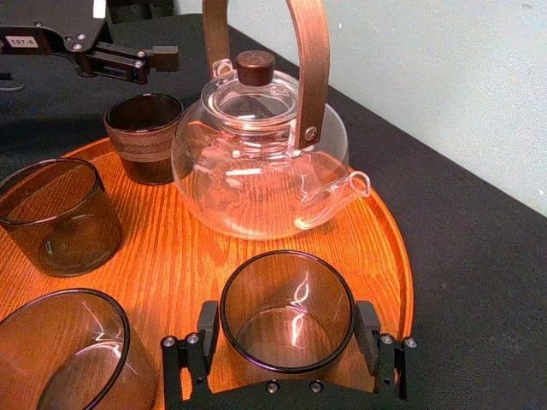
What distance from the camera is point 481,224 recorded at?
287mm

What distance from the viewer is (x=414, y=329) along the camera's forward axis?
0.722 ft

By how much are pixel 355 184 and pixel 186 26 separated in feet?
2.024

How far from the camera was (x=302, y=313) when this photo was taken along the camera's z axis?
21.0 centimetres

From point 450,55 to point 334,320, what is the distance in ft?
0.917

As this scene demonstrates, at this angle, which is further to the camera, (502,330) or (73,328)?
(502,330)

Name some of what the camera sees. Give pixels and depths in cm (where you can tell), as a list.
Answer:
- glass (286, 312)
- tray (376, 248): 26.3 cm
- teapot (257, 163): 22.5 cm

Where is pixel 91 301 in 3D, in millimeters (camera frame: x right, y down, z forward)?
(-95, 48, 173)

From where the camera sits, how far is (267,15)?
0.554 m

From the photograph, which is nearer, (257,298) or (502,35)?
(257,298)

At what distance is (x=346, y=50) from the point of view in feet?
1.412

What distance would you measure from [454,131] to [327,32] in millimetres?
231

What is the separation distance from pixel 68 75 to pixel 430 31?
1.585 feet

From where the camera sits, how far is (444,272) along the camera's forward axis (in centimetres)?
25.2

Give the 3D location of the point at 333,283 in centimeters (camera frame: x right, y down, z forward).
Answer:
(3.2, 4.0, 18.4)

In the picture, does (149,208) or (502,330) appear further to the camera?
(149,208)

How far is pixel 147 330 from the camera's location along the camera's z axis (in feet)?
0.706

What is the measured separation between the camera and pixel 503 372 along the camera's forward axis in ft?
0.658
